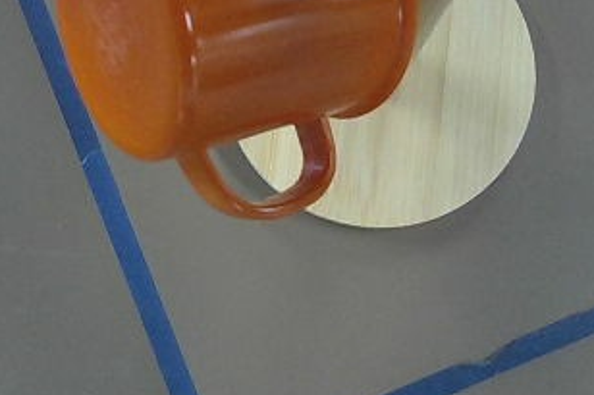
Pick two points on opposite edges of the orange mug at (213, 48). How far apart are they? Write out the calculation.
Real size ≈ 9.1 cm
Opposite edges: (77, 80), (415, 3)
Size in pixels = √((415 - 77)² + (80 - 3)²) = 347 px
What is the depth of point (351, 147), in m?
0.359
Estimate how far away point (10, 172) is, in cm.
36.7
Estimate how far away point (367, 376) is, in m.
0.353
